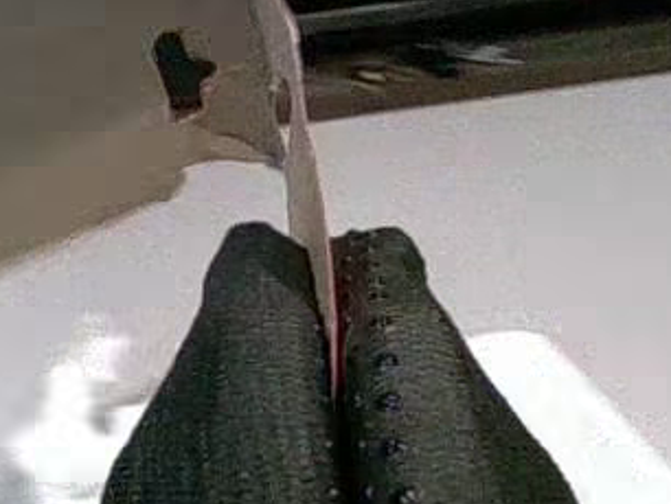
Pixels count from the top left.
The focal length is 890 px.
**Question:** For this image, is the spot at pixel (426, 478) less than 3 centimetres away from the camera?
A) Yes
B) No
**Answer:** B

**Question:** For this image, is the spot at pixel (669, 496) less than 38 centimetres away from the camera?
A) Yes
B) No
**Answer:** A

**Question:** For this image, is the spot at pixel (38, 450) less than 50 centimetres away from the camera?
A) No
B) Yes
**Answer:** B

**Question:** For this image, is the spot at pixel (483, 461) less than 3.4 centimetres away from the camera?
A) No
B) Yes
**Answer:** A

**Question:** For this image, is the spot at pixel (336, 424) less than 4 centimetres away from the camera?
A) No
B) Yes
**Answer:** A

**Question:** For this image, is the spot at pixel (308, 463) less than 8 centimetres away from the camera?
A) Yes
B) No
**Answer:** A

